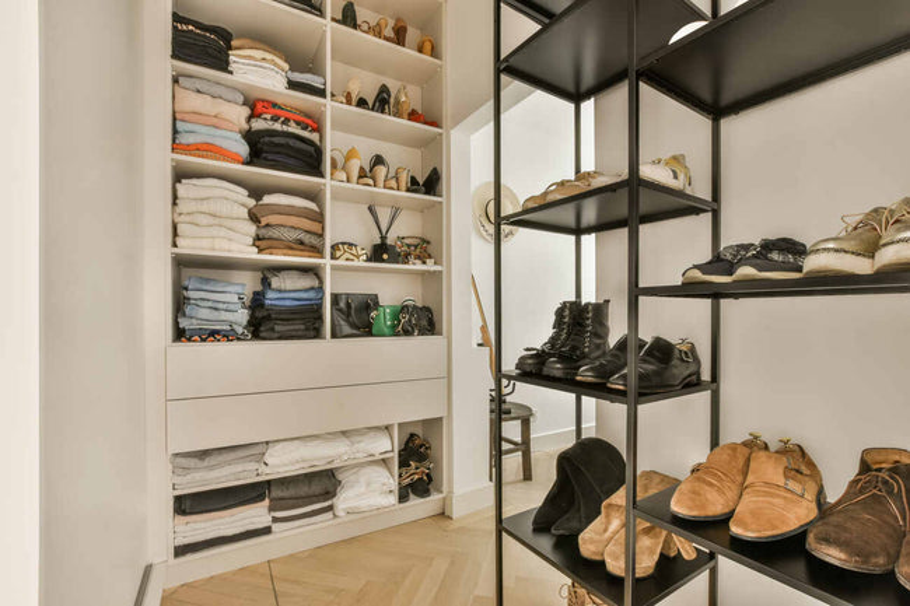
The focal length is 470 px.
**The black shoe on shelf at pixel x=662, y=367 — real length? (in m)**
0.22 m

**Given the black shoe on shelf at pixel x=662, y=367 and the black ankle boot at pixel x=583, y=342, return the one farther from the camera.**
the black ankle boot

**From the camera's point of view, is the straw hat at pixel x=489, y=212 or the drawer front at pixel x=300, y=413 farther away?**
the straw hat

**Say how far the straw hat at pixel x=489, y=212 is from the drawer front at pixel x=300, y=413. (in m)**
1.82 m

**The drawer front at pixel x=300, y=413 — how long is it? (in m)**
1.08 m

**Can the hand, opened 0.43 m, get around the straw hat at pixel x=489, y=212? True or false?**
true

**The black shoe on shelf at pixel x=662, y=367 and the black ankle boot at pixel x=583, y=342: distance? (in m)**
0.26 m

